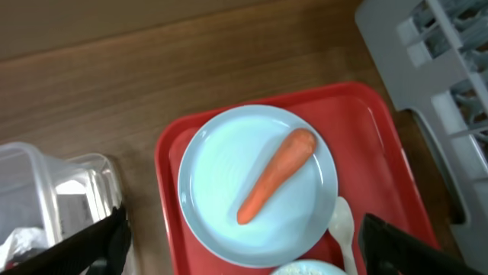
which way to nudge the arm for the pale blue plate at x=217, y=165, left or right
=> Left
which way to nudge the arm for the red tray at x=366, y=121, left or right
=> Right
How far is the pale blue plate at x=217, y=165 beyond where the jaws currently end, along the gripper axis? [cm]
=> 19.0 centimetres
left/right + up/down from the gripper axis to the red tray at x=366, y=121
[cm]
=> 16.2 centimetres to the right, 5.2 centimetres down
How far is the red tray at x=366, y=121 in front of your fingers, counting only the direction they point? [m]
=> 0.232 metres
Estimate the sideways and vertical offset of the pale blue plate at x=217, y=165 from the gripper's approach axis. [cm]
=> 3.3 centimetres to the left, 9.3 centimetres down
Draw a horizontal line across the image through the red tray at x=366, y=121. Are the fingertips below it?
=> Yes
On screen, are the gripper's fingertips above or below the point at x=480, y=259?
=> Above
